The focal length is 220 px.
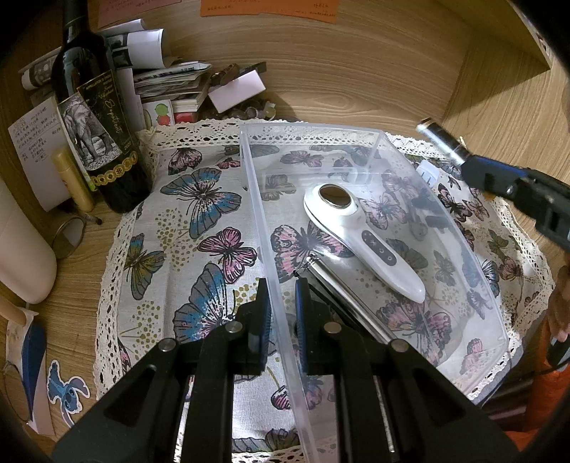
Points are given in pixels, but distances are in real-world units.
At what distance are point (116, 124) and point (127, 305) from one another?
0.17 metres

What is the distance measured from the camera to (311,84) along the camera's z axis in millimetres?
315

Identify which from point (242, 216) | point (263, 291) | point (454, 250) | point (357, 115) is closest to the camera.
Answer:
point (263, 291)

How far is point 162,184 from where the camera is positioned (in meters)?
0.23

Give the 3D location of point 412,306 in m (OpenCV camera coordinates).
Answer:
(0.120, 0.071, 0.173)

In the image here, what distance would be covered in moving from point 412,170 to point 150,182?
29.7 centimetres

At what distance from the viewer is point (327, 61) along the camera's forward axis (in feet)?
0.92

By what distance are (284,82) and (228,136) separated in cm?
15.5

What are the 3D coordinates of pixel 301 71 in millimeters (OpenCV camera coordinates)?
(28, -263, 293)

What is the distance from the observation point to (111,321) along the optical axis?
132mm

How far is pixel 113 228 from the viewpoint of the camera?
20.2 cm

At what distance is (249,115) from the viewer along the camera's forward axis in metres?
0.26

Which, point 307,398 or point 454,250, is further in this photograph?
point 454,250

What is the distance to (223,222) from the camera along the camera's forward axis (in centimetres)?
20.7

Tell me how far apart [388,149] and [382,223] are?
0.278 feet

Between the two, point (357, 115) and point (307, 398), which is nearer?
point (307, 398)

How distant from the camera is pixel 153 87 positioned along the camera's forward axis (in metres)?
0.17
